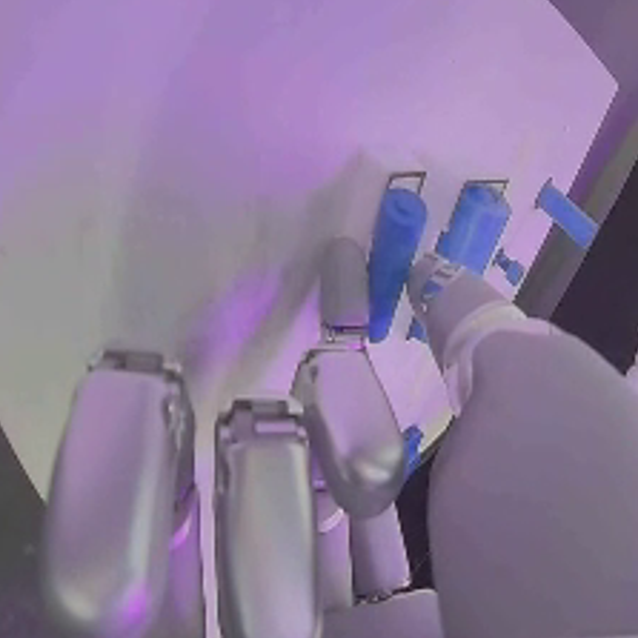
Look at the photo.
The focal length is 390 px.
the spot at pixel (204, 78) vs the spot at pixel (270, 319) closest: the spot at pixel (204, 78)
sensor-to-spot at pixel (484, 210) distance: 0.14 m
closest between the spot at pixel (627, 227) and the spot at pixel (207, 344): the spot at pixel (207, 344)
